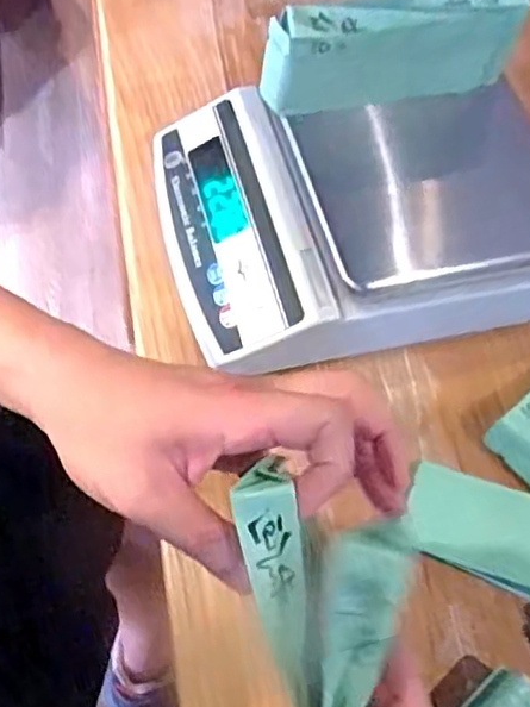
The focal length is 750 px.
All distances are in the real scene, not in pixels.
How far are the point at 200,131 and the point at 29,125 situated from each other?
1070 millimetres

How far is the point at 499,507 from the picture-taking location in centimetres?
45.7

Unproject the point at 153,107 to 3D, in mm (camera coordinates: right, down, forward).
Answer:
(-91, -191, 608)

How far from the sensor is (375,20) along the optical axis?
1.541 feet

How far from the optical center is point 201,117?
1.768 feet

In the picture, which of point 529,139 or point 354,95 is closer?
point 354,95

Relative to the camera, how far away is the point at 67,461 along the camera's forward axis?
0.986ft

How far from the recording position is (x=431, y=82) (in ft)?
1.656

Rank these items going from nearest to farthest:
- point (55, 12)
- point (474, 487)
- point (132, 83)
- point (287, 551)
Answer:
point (287, 551) < point (474, 487) < point (132, 83) < point (55, 12)

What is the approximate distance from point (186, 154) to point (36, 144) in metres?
1.062

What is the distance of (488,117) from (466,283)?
131 mm

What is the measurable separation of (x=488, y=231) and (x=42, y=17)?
4.883 feet

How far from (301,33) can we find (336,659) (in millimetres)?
350

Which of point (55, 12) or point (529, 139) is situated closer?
point (529, 139)

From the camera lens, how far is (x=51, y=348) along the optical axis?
0.317 m

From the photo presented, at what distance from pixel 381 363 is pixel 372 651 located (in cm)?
25.1

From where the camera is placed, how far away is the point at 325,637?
278mm

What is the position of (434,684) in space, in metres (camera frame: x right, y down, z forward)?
(0.094, 0.187, 0.414)

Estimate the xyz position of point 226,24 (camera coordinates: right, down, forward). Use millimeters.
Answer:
(-35, -264, 645)

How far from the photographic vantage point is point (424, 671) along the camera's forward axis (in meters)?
0.415

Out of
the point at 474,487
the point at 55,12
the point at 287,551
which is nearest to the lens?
the point at 287,551

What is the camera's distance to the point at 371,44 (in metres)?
0.472
